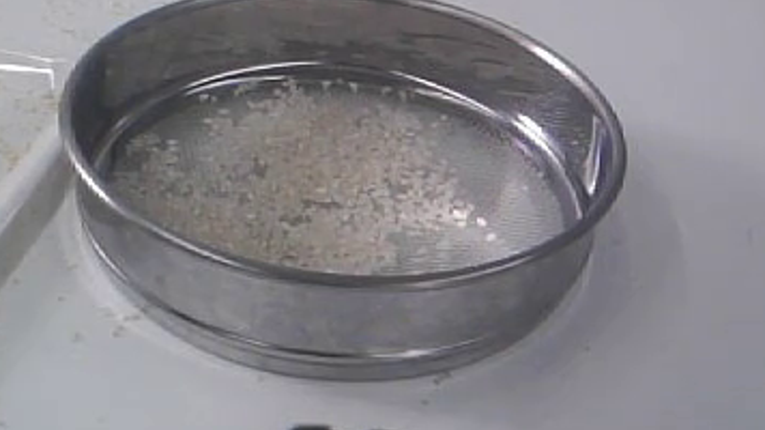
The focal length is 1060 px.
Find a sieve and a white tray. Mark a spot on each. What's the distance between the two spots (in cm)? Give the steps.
Sieve: pixel (342, 183), depth: about 43.0 cm
White tray: pixel (13, 179), depth: about 41.5 cm
Gap across the image: about 12.8 cm
Depth gap = 43.0 - 41.5 = 1.5 cm
Total distance = sqrt(gap across the image^2 + depth gap^2) = sqrt(12.8^2 + 1.5^2) = 12.9 cm
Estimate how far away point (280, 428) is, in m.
0.322
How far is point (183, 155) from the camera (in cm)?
43.9
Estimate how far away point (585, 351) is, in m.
0.360
